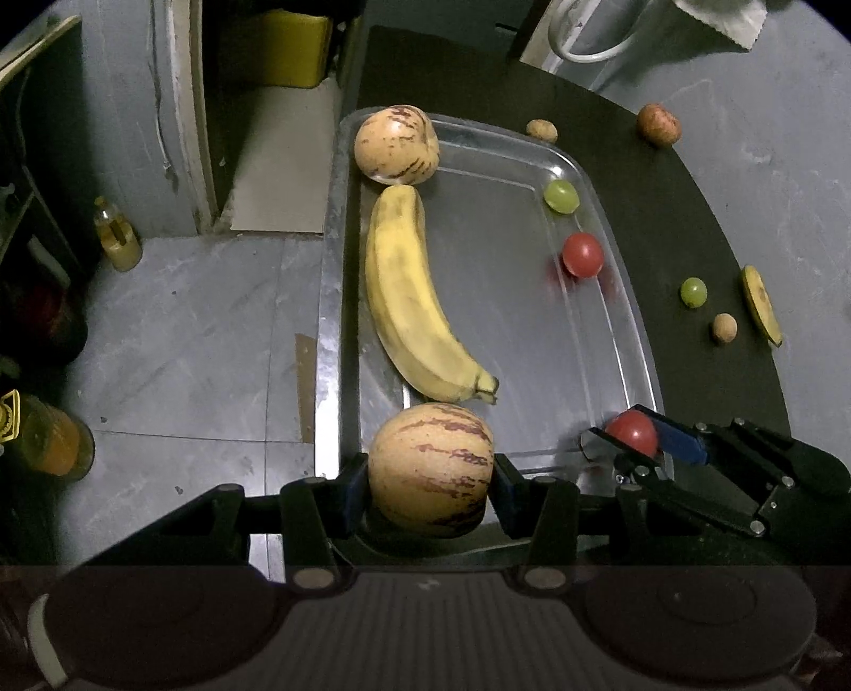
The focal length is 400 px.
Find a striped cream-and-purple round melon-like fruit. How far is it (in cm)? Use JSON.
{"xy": [432, 452], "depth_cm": 12.8}
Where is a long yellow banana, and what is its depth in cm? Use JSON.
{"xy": [412, 325], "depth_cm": 16.9}
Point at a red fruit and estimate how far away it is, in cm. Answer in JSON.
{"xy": [631, 428], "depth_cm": 18.9}
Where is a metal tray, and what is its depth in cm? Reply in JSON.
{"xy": [565, 348], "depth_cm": 23.2}
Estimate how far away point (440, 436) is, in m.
0.13
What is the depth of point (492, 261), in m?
0.24
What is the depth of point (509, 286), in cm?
23.8
